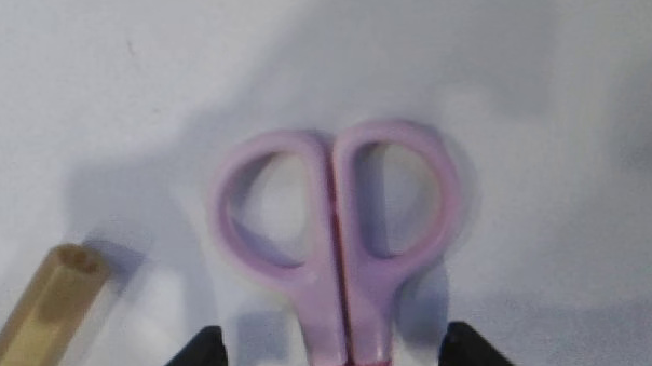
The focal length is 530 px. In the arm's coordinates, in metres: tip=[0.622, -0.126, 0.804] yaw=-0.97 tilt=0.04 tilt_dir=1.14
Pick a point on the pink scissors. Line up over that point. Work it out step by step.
Pink scissors: at (350, 313)
Spot straight below the gripper: (330, 339)
Error right in the picture ≈ 0.005 m
Error up in the picture ≈ 0.007 m
Picture right, in the arm's axes = (cos(yaw), sin(yaw)) = (cos(-0.97), sin(-0.97)) = (0.565, -0.825)
Picture up, in the arm's axes = (-sin(yaw), cos(yaw)) = (0.825, 0.565)
Move = error right × picture right + error up × picture up = 0.005 × (0.565, -0.825) + 0.007 × (0.825, 0.565) = (0.009, 0.000) m
Goal = tip + move = (0.622, -0.126) + (0.009, 0.000) = (0.631, -0.126) m
Length of the move = √(0.009² + 0.000²) = 0.009 m
Lined up already (within 0.02 m)? 0.009 < 0.02, so yes
